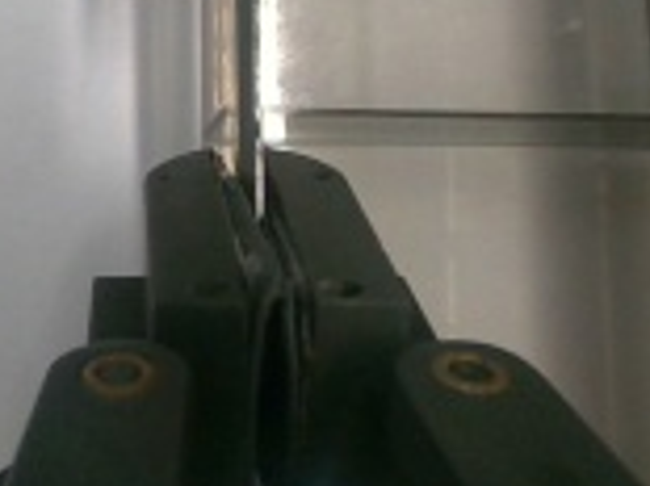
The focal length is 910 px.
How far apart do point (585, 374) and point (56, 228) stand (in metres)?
0.079

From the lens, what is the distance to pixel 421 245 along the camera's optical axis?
138mm

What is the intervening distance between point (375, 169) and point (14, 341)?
57 mm

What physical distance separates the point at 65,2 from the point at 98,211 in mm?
31

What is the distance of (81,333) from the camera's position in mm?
126

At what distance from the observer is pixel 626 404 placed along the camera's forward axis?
0.424 ft

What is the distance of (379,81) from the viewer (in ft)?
0.450

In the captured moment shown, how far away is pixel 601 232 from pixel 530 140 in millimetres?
17

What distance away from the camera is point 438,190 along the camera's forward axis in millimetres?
138

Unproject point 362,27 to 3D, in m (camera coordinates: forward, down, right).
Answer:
(0.137, -0.032, 0.005)

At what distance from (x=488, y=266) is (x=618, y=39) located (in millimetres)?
40

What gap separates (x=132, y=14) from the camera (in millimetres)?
129

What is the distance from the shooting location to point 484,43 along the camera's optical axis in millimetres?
141

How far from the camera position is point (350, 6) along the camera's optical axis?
0.447 ft

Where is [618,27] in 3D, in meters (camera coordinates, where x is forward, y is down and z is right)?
(0.145, -0.033, 0.043)

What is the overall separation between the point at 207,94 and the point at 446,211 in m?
0.040

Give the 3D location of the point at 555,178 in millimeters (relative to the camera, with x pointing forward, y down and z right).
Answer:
(142, -10, 33)

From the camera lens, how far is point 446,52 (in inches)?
5.49
